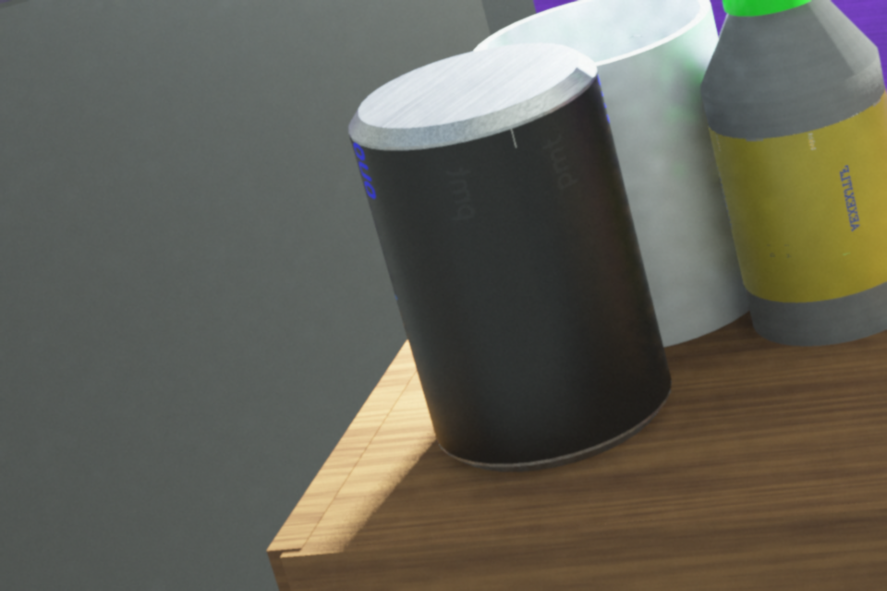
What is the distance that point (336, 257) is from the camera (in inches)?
86.84

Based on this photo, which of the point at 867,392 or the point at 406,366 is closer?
the point at 867,392

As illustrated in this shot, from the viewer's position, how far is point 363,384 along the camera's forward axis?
2.254 meters

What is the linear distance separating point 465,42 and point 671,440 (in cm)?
152.2

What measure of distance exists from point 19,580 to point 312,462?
0.315 meters

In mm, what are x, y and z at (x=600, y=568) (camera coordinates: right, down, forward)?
(43, 76, 626)

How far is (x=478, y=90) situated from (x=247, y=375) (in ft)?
5.263

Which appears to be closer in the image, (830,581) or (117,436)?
(830,581)

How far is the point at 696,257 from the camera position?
71.5cm

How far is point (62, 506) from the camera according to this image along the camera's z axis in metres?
2.245

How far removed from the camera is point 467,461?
67.2 cm

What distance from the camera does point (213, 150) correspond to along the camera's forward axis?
2151mm

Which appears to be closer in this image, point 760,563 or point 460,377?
point 760,563

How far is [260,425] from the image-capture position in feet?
7.385

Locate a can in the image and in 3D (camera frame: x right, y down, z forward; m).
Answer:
[513, 256], at (0.020, -0.011, 0.635)

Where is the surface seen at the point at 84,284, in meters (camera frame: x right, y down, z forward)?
(-0.345, -0.010, 2.174)

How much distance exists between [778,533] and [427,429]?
0.143 metres

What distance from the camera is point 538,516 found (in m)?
0.638
